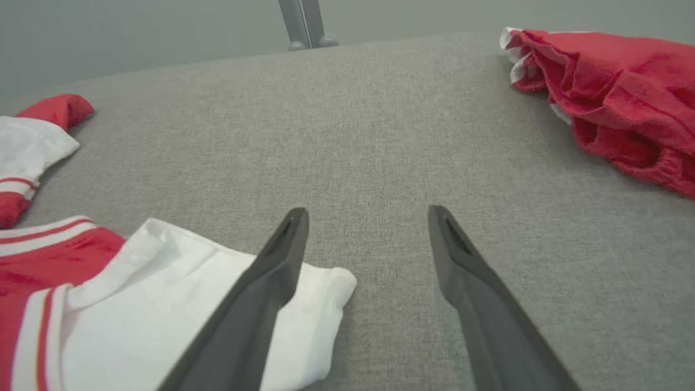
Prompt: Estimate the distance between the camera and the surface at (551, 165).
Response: 180 mm.

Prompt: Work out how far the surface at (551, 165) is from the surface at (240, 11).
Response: 610 mm.

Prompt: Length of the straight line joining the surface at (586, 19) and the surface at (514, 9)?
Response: 144 mm.

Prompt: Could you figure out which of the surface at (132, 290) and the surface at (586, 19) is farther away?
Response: The surface at (586, 19).

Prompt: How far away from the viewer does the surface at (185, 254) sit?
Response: 151 mm.

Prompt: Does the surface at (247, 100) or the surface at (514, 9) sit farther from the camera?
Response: The surface at (514, 9).

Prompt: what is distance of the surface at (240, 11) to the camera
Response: 569 mm.

